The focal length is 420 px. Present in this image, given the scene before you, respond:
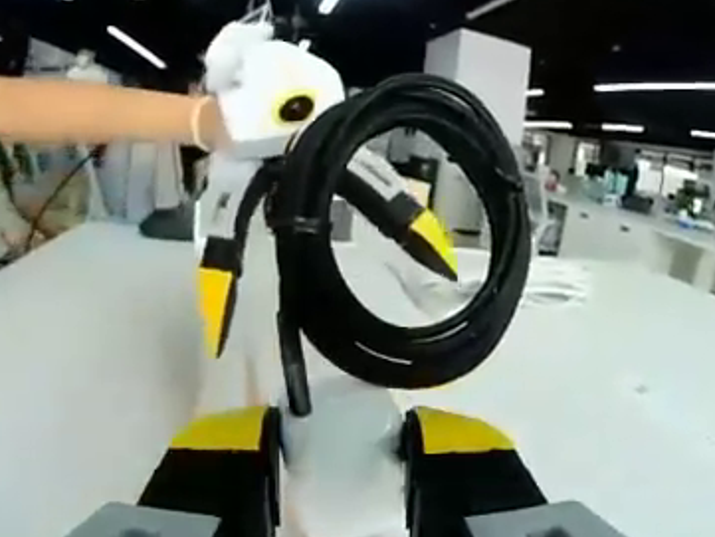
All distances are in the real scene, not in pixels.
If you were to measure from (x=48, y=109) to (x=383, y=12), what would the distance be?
5.116 meters

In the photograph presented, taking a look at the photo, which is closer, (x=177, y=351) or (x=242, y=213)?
(x=242, y=213)

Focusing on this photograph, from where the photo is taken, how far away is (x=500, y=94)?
434.8 centimetres

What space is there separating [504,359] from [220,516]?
0.318m

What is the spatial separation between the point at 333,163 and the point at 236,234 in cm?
14.8

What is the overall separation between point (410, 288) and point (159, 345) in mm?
308

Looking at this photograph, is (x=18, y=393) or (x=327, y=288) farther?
(x=18, y=393)

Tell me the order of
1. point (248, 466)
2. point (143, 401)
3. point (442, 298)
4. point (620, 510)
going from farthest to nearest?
1. point (442, 298)
2. point (143, 401)
3. point (620, 510)
4. point (248, 466)

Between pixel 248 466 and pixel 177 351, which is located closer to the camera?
pixel 248 466

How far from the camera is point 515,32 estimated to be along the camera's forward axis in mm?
4113

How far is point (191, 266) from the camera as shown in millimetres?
466

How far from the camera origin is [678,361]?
1.137 ft

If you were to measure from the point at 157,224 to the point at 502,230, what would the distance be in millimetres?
535

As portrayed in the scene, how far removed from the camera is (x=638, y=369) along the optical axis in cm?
33.2

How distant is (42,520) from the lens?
0.117 m

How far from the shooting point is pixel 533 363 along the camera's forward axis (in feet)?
1.116

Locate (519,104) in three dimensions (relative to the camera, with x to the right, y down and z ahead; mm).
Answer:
(1924, -1886, 4381)

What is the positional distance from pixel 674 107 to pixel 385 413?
589.6 cm

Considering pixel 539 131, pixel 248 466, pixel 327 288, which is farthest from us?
pixel 539 131

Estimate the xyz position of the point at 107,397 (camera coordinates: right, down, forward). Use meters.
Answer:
(-0.150, 0.082, 0.215)

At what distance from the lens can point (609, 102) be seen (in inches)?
175.91

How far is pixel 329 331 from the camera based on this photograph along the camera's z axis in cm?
11.8

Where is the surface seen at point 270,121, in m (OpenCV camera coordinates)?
(-0.051, -0.086, 0.233)
